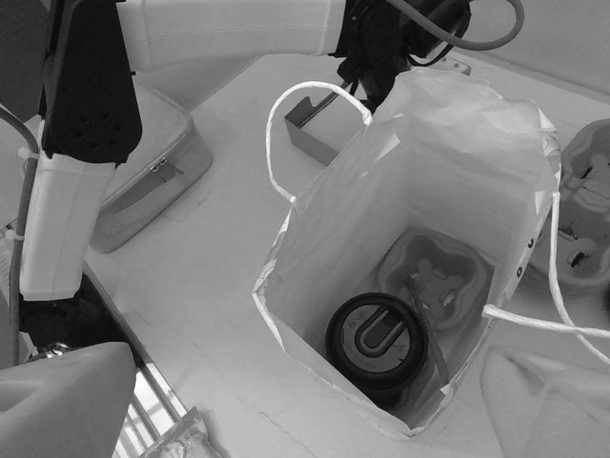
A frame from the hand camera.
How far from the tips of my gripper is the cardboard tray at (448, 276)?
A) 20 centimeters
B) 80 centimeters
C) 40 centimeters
C
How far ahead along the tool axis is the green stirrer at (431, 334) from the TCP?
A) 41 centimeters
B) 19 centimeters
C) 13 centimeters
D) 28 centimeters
B
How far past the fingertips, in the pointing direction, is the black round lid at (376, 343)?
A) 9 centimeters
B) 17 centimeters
B
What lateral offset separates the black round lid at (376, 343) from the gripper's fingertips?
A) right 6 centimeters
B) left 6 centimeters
A
